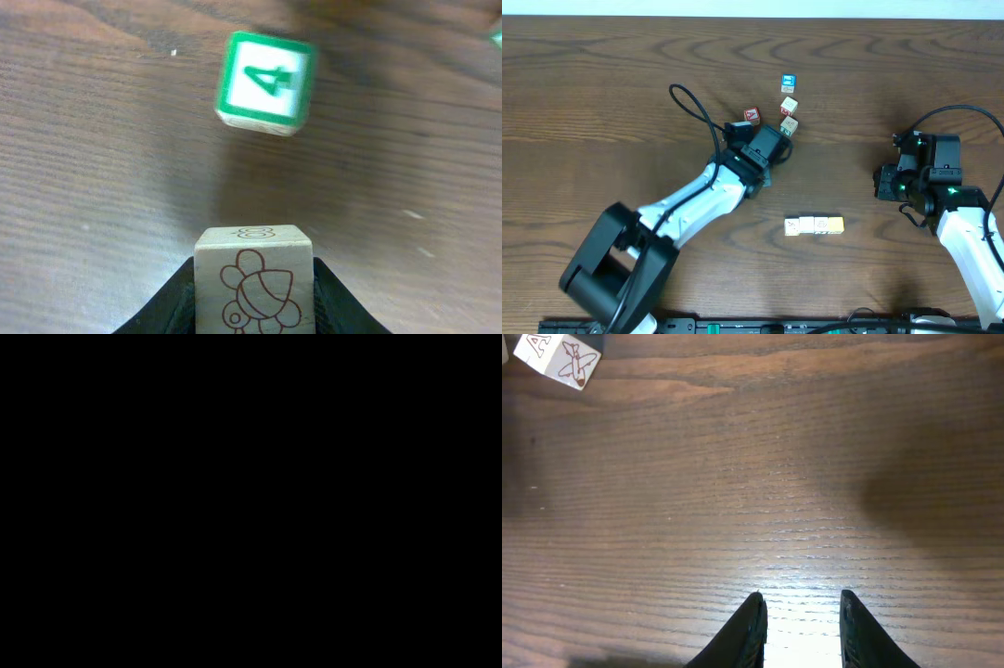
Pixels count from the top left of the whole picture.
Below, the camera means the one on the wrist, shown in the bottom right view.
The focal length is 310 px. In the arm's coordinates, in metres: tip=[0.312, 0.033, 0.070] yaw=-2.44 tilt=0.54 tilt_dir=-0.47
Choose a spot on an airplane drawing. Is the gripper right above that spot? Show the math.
Airplane drawing: at (578, 364)
Spot straight below the gripper: (830, 576)
Offset right in the image ≈ -0.167 m
Offset up in the image ≈ 0.136 m
Image right, in the arm's axes = (cos(yaw), sin(yaw)) = (cos(-2.44), sin(-2.44)) = (-0.764, -0.645)
Image up, in the arm's axes = (-sin(yaw), cos(yaw)) = (0.645, -0.764)
Move = offset right * image right + offset up * image up = -0.167 * (-0.764, -0.645) + 0.136 * (0.645, -0.764) = (0.215, 0.004) m
Goal = tip + move = (0.312, 0.033) + (0.215, 0.004) = (0.527, 0.037) m
Length of the move = sqrt(0.215^2 + 0.004^2) = 0.215 m
Lined up (within 0.02 m)? 0.215 >= 0.02, so no
